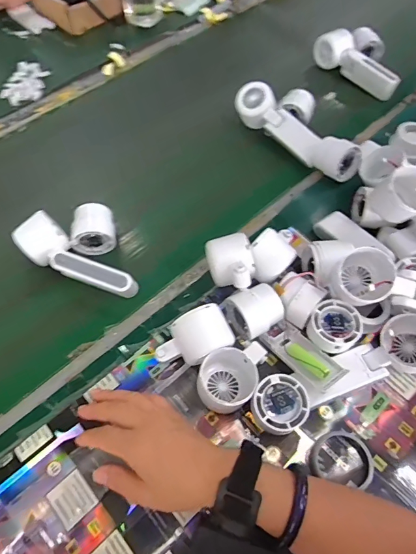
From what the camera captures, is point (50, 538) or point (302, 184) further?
point (302, 184)

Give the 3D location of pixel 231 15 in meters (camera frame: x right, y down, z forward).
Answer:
(0.051, -0.560, 0.836)

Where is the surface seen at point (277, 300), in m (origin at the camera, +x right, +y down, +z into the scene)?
(0.077, 0.026, 0.434)

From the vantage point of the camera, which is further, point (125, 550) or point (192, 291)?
point (192, 291)

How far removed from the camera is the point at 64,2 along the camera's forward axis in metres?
0.72

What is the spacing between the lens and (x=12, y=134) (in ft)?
2.17

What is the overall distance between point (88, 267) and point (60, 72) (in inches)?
17.54

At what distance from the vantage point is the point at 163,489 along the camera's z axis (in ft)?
1.09

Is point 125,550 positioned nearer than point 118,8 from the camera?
Yes

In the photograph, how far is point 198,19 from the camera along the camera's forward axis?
81.1cm

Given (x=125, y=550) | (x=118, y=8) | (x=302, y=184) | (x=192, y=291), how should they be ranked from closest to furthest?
(x=125, y=550) → (x=192, y=291) → (x=302, y=184) → (x=118, y=8)

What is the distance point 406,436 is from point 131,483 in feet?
0.92

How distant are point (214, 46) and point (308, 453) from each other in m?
0.84

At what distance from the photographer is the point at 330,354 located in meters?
0.43

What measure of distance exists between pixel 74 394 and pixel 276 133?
0.48 m

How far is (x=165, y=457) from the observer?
0.33m

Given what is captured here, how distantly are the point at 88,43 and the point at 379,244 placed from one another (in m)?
0.65

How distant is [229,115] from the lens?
0.73m

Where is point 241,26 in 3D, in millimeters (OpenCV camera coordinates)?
(72, -539, 838)

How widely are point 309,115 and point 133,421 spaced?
1.735ft

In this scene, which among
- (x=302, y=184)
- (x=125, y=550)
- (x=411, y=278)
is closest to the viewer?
(x=125, y=550)

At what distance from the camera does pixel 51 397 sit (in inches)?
16.52

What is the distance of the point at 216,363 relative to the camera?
1.442ft
